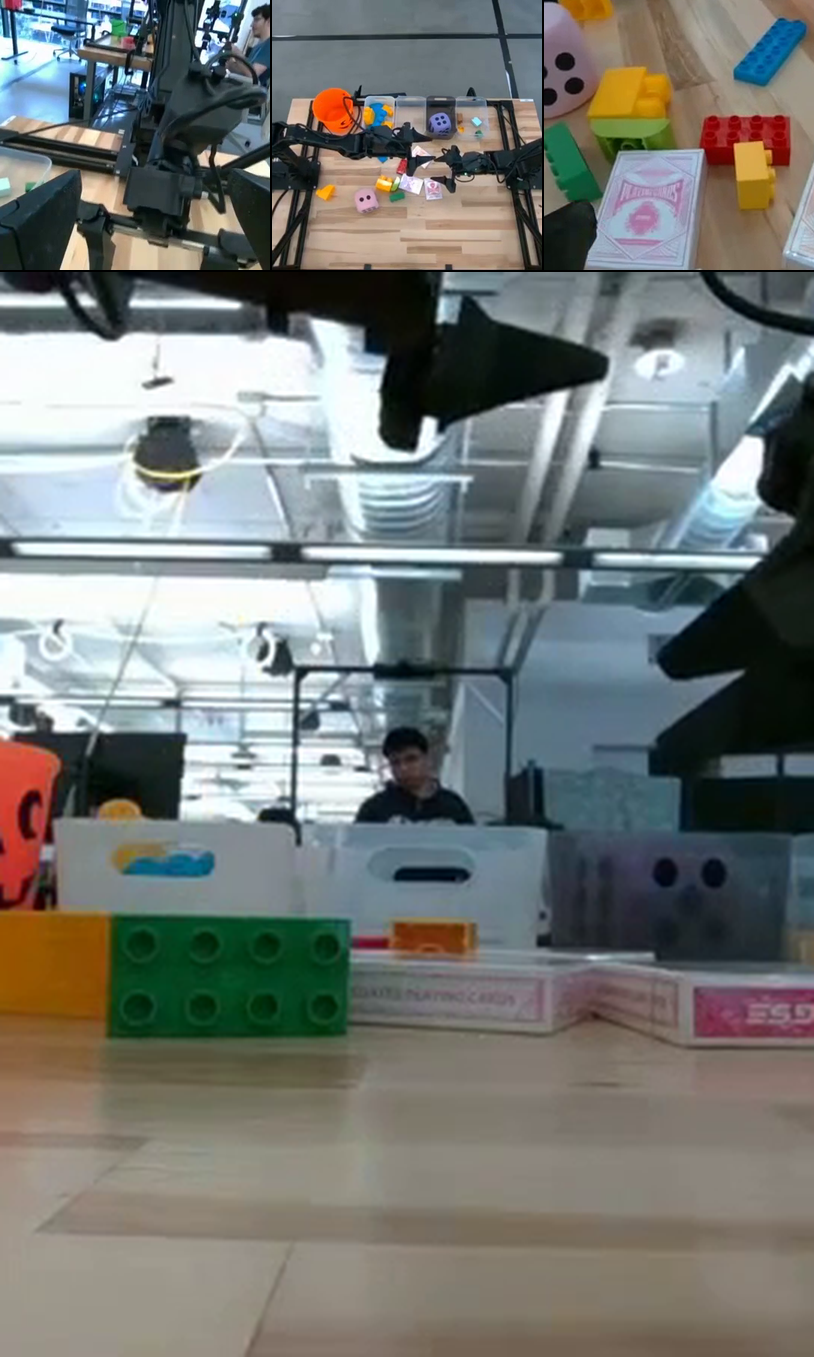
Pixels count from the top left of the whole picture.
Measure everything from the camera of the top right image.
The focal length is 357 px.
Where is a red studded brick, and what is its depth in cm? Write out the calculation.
Location: (744, 136)
Edge pixels: (699, 140), (790, 140)
Apparent span = 790 - 699 = 91 px
Real span ~ 6.4 cm
Distance = focal length * real span / apparent span = 357 * 6.4 / 91 = 25.1 cm
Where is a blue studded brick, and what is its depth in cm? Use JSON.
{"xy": [770, 50], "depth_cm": 33.4}
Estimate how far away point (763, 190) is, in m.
0.221
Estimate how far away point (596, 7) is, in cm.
46.3
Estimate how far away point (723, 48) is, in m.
0.371
